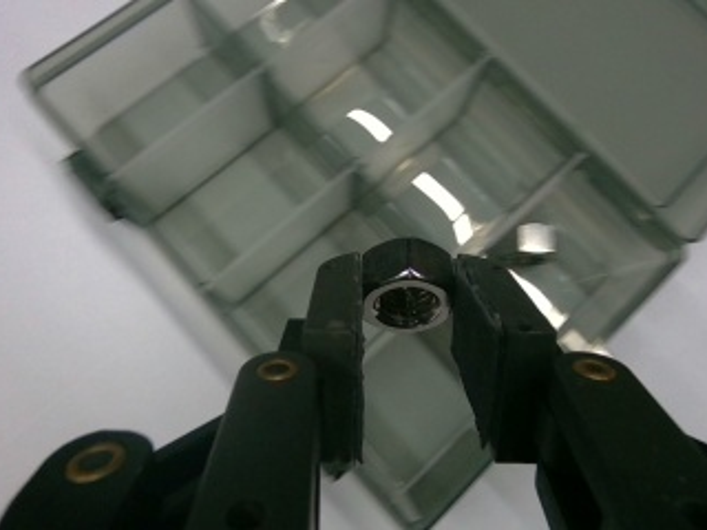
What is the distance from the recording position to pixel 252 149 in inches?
7.96

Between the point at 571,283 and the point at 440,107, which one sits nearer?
the point at 440,107

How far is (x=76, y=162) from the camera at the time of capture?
164 millimetres

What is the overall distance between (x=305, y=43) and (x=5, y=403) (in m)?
0.172

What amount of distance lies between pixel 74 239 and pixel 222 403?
0.290ft

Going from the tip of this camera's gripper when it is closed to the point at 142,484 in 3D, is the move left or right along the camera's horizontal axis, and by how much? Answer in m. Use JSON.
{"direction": "left", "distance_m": 0.037}

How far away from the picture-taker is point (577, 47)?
214 mm

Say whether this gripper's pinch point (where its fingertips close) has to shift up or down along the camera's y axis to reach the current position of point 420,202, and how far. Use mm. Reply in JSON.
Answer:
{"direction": "up", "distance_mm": 33}

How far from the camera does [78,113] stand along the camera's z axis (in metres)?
0.186

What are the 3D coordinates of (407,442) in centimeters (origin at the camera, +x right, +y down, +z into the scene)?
(2.1, 6.7, 18.1)

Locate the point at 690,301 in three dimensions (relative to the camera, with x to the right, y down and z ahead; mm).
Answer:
(141, 15, 196)

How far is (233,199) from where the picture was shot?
7.78 inches

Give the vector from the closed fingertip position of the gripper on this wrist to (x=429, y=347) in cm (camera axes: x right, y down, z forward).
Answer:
(1.8, 2.6, 7.7)

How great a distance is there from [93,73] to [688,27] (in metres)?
0.258

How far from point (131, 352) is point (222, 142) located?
8.7cm

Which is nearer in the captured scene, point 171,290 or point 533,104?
point 533,104

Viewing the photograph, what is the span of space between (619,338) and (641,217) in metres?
0.055

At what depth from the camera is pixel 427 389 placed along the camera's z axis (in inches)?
7.30

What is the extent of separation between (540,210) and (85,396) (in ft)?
0.638

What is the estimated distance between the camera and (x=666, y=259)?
0.159 metres

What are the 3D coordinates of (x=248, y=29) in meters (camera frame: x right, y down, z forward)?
(-0.046, -0.104, 0.213)

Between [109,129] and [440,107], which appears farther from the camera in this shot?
[109,129]

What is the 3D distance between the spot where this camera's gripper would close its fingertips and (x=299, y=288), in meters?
0.086

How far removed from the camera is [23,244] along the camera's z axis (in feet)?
0.633

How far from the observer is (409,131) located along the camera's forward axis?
16.9 centimetres
